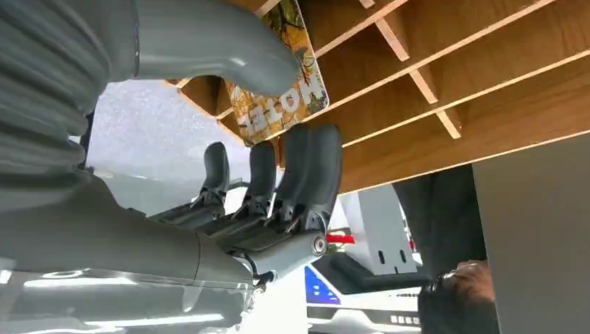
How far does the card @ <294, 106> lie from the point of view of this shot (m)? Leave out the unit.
0.130
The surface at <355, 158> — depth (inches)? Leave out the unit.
7.4
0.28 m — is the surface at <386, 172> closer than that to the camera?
Yes.
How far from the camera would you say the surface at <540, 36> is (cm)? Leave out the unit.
10.6
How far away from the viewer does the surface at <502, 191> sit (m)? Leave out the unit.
0.166
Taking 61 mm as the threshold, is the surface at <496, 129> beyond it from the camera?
Yes.
